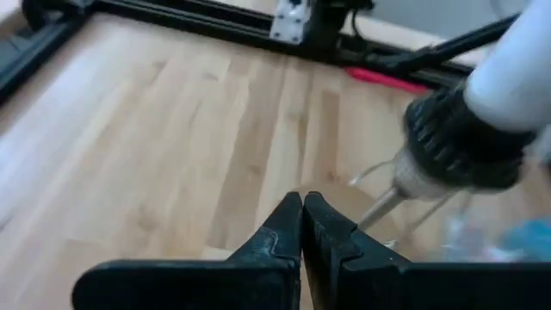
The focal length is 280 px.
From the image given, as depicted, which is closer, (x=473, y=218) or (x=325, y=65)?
(x=473, y=218)

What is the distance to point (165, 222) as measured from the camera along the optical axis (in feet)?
0.934

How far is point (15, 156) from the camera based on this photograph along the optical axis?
298mm

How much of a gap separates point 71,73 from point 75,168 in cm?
15.6

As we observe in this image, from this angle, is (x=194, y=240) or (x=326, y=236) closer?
(x=326, y=236)

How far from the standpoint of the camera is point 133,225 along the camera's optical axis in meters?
0.278

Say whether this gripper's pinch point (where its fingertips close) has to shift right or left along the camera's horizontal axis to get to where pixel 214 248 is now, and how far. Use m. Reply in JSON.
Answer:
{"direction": "left", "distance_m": 0.073}

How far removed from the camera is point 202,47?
0.442 meters

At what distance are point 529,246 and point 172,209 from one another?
1.271 feet

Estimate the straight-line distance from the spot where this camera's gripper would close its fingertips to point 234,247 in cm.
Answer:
19.5

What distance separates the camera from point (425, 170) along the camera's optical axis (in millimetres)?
206

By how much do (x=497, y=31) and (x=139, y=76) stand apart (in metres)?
0.492

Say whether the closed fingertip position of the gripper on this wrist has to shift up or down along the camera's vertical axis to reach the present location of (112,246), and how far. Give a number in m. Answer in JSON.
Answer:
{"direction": "down", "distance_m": 0.067}

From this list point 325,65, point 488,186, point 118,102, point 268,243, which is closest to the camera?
point 268,243

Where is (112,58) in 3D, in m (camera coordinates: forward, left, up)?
(0.400, 0.239, 0.143)

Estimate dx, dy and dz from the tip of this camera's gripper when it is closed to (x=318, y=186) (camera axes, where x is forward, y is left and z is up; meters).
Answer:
(0.226, -0.039, -0.016)

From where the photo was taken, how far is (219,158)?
13.22 inches

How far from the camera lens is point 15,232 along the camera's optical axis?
25.9cm

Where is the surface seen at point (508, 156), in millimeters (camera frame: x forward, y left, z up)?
(191, -160, 1)

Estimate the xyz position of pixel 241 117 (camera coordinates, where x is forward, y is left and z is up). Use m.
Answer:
(0.376, 0.049, 0.053)

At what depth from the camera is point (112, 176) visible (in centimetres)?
30.3

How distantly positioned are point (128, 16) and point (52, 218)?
0.345 metres

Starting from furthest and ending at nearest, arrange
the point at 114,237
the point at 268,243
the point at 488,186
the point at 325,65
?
the point at 325,65 → the point at 114,237 → the point at 488,186 → the point at 268,243

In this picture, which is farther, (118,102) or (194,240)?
(118,102)

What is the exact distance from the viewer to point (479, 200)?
1.186ft

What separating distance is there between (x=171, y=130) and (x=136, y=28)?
21.9cm

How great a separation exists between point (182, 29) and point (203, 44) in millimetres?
48
